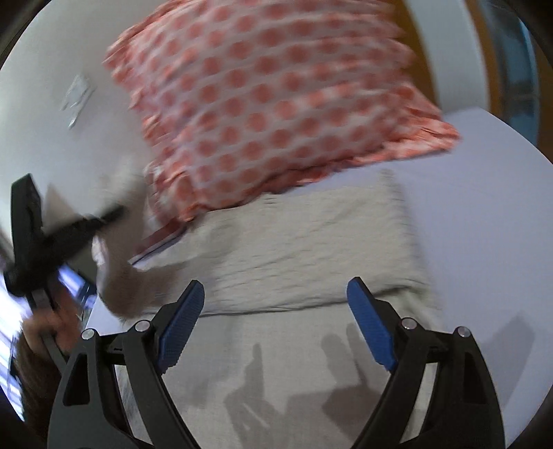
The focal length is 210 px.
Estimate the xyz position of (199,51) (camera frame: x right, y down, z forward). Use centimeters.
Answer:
(-10.3, -23.5, 20.3)

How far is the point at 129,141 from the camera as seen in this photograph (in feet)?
1.322

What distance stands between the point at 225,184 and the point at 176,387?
301 mm

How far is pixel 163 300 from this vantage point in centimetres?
30.1

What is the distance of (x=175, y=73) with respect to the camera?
0.222 m

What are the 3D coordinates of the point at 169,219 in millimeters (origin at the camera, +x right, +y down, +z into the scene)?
(-205, -10, 375)

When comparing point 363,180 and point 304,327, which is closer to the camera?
point 304,327

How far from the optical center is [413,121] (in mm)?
268

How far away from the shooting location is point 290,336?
176mm

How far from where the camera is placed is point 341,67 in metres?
0.215

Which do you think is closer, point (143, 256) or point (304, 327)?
point (304, 327)

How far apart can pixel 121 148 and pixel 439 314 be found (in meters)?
0.658

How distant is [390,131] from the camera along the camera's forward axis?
26.7 centimetres

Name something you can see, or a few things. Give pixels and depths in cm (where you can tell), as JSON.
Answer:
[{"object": "cream knitted garment", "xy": [304, 238], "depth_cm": 24.9}, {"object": "white wall", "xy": [52, 69]}, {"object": "pale bed sheet", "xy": [484, 221]}]

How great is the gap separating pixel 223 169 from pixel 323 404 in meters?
0.317

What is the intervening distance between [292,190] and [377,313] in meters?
0.268

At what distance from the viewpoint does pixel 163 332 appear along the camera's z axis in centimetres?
6.6

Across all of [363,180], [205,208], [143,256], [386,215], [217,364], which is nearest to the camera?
[217,364]
